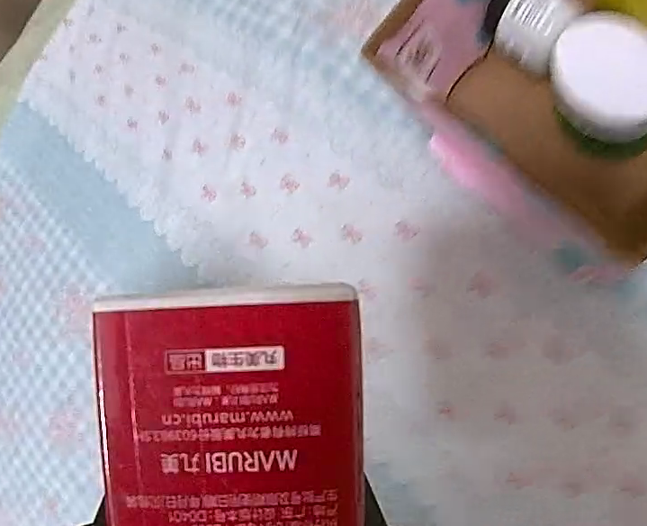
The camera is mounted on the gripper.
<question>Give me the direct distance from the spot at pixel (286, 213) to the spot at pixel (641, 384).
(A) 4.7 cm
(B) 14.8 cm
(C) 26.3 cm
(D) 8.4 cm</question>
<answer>C</answer>
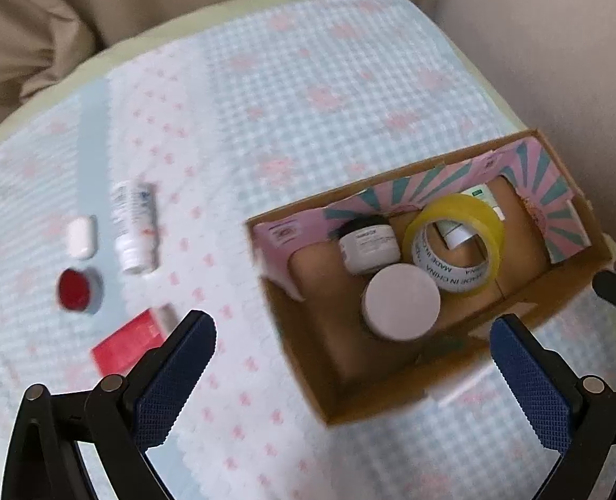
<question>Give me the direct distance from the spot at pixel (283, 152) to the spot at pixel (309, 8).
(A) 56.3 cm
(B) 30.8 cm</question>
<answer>B</answer>
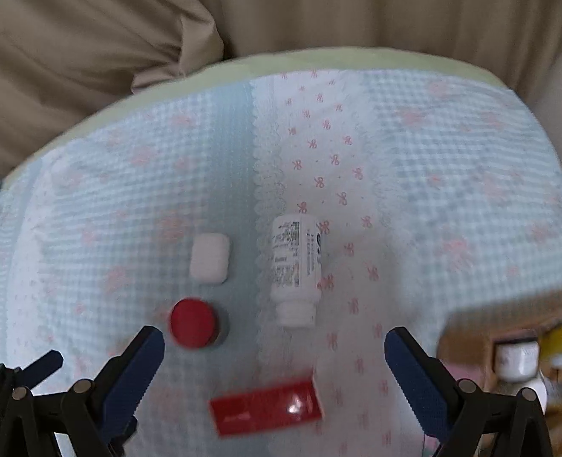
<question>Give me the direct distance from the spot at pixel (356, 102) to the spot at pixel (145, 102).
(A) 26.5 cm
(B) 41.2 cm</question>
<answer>B</answer>
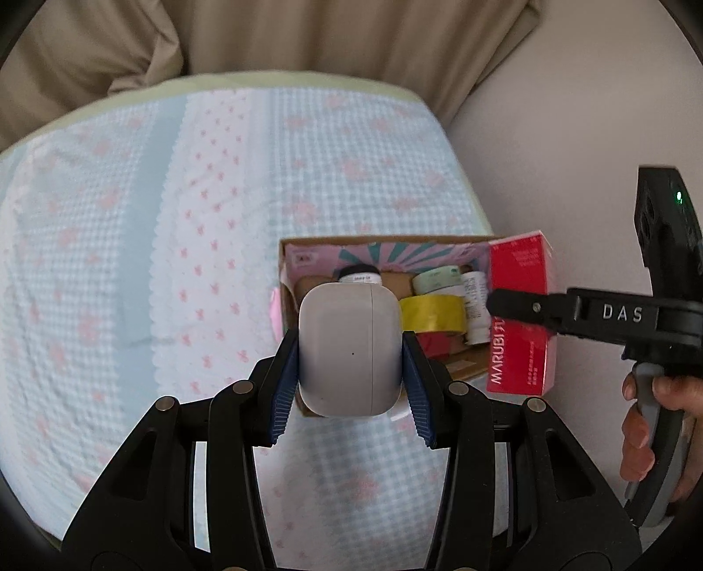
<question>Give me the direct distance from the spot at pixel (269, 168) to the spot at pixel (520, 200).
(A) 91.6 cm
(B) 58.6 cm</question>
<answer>B</answer>
